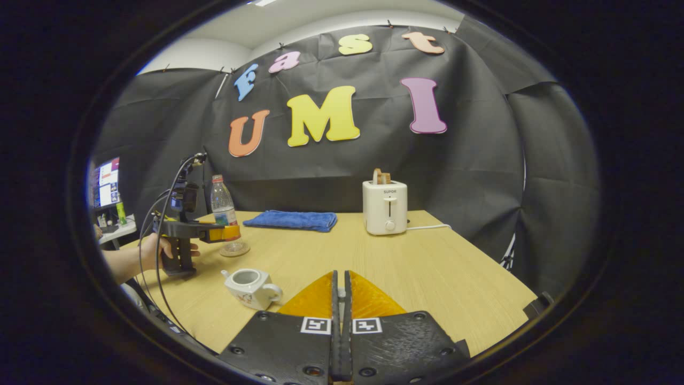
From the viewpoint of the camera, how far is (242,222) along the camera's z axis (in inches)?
23.89

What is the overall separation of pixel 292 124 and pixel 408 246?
2.609 ft

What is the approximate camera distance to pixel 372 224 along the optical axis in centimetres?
50.2

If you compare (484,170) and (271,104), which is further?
(271,104)

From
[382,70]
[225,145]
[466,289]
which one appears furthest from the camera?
[225,145]

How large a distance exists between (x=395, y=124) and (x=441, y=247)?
0.546 m

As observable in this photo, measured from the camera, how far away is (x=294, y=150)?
77.8 cm

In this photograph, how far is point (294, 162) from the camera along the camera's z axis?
783 mm

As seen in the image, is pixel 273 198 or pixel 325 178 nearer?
pixel 325 178

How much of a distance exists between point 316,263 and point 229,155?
97.9 centimetres

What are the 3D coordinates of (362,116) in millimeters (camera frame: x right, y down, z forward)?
(82, -394, 665)

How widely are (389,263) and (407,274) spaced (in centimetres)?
5.6

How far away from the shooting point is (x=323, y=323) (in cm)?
6.3

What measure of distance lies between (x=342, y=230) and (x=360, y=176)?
0.926 feet

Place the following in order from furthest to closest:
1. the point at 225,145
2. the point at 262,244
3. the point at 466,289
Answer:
the point at 225,145 > the point at 262,244 > the point at 466,289

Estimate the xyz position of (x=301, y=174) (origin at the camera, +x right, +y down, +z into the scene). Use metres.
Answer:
(-0.198, -0.122, 0.780)

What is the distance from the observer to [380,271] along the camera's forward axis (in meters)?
0.300

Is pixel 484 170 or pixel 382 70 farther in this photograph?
pixel 382 70

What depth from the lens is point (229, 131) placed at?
0.889 metres

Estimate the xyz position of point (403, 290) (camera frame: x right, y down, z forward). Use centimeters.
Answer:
(9.8, 17.3, 22.9)

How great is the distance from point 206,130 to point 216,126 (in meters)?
0.107

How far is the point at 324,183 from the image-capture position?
0.759m

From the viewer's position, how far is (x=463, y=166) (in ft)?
1.866
